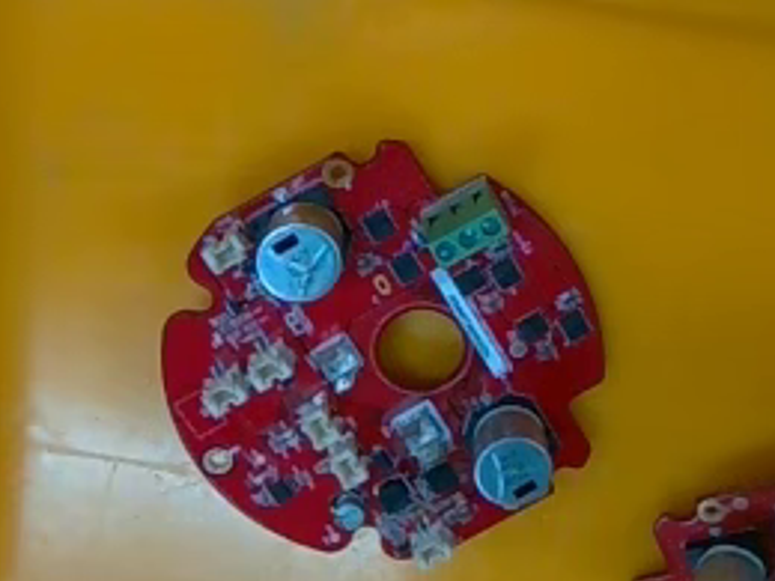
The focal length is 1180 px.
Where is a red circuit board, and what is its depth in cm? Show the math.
Position in the image: (296, 421)
Edge pixels: (203, 469), (560, 243)
Apparent size = √((560 - 203)² + (469 - 243)²) = 423 px
Real size ≈ 9.1 cm
Depth = focal length × real size / apparent size = 1180 × 9.1 / 423 = 25.4 cm
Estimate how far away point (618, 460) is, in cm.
26.6
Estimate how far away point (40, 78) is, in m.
0.24
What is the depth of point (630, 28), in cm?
23.2
